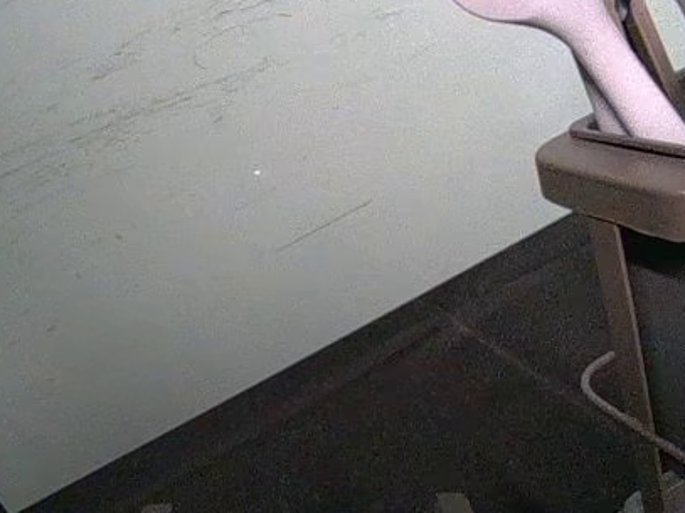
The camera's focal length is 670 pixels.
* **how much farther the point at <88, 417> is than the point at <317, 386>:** 25.8 cm.
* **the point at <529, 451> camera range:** 34.6 cm.
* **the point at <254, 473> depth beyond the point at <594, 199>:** 19.0 cm.
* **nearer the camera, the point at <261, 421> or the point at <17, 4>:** The point at <261, 421>.
